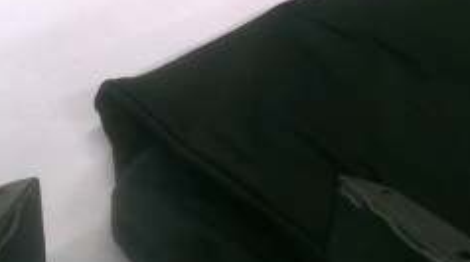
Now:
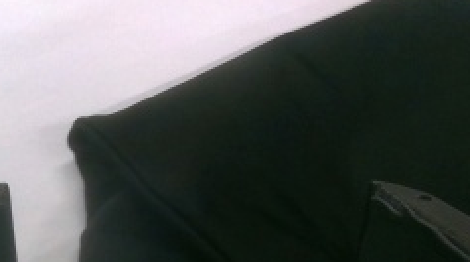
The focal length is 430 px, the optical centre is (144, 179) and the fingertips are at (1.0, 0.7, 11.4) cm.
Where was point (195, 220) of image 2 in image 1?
[228, 168]
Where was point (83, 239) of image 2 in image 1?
[114, 197]
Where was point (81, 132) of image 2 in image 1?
[109, 94]
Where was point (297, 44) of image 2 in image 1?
[307, 8]
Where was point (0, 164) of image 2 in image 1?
[30, 131]
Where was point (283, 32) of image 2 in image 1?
out of view
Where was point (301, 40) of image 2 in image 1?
[310, 4]
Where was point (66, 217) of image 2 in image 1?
[96, 178]
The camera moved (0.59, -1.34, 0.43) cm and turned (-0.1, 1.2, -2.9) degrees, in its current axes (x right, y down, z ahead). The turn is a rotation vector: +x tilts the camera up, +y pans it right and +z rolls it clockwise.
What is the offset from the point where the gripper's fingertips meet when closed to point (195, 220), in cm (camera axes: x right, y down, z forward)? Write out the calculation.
Match in image 1: (228, 168)
Lens distortion: small
Corrected for the turn = (228, 168) rotated by (0.1, -1.2, 2.9) degrees = (219, 171)
Shift in y = 171 - 220 = -49 px
Pixels from centre = 171 - 179 = -8 px
Depth = (focal length * move down - pixels from centre * move ahead) / shift = (430 * (-1.34) - (-8) * 0.43) / (-49) = (-576.2 - (-3.44)) / (-49) = -572.76 / (-49) = 11.7 cm
Right of the camera = (x - centre x) * depth / focal length = (195 - 144) * 11.7 / 430 = 1.4 cm
Down from the camera = (y - centre y) * depth / focal length = (220 - 179) * 11.7 / 430 = 1.1 cm
Offset = (right, down, depth) - fingertips = (1.4, 1.1, 11.7) - (1.0, 0.7, 11.4) = (0.4, 0.4, 0.3) cm
Between the fingers? yes
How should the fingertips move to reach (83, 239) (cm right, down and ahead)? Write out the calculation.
Match in image 1: (114, 197)
Lens distortion: small
Corrected for the turn = (114, 197) rotated by (0.1, -1.2, 2.9) degrees = (104, 195)
Shift in y = 195 - 239 = -44 px
Pixels from centre = 195 - 179 = 16 px
Depth = (focal length * move down - pixels from centre * move ahead) / shift = (430 * (-1.34) - 16 * 0.43) / (-44) = (-576.2 - 6.88) / (-44) = -583.08 / (-44) = 13.3 cm
Right of the camera = (x - centre x) * depth / focal length = (83 - 144) * 13.3 / 430 = -1.9 cm
Down from the camera = (y - centre y) * depth / focal length = (239 - 179) * 13.3 / 430 = 1.9 cm
Offset = (right, down, depth) - fingertips = (-1.9, 1.9, 13.3) - (1.0, 0.7, 11.4) = (-2.9, 1.2, 1.9) cm
Between the fingers? maybe
